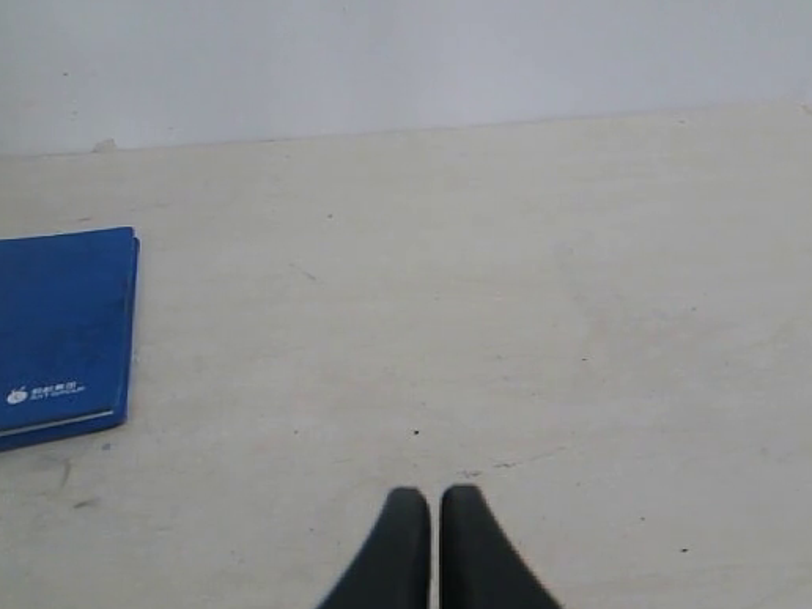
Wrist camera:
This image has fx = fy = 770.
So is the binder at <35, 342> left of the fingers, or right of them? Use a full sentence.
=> Relative to my fingers, the binder at <35, 342> is on my left.
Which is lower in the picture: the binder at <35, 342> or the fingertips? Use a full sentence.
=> In the picture, the fingertips appear lower than the binder at <35, 342>.
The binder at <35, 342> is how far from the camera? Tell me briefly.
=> The camera depth at the binder at <35, 342> is 0.414 m.
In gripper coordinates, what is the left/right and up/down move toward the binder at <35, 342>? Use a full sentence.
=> Move the gripper 0.211 m to the left and 0.078 m down.
